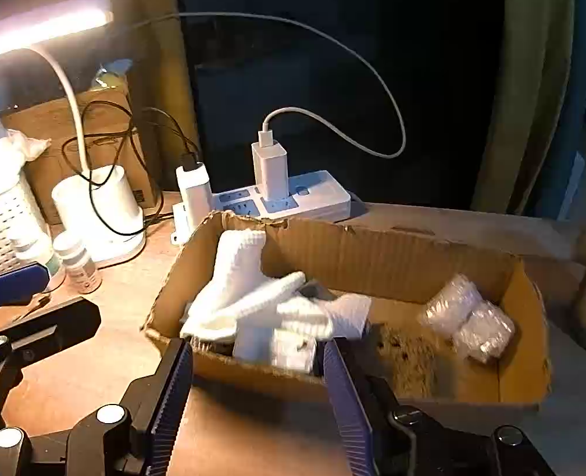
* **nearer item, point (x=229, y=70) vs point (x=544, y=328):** point (x=544, y=328)
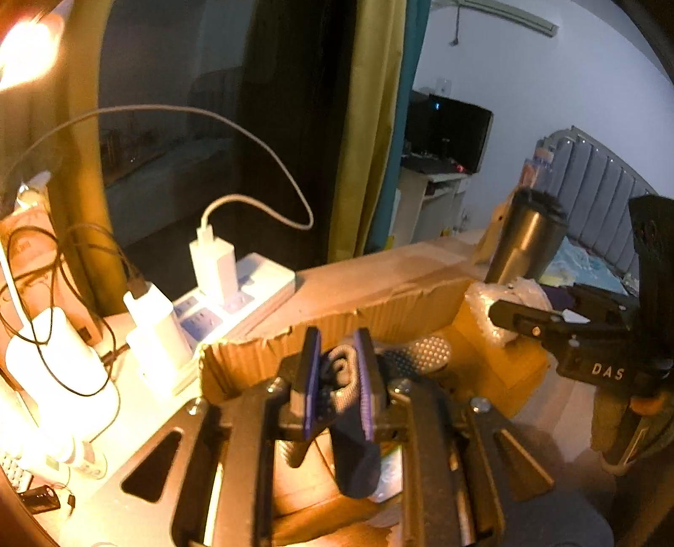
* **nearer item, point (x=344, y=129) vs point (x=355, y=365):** point (x=355, y=365)
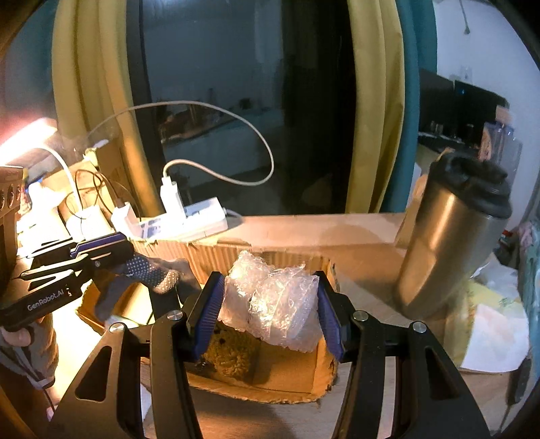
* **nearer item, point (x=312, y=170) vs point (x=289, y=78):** point (x=289, y=78)
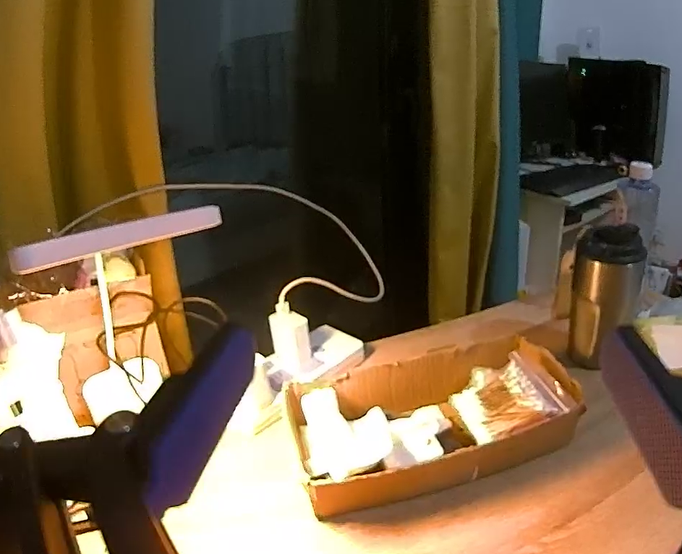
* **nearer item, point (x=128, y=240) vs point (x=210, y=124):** point (x=128, y=240)
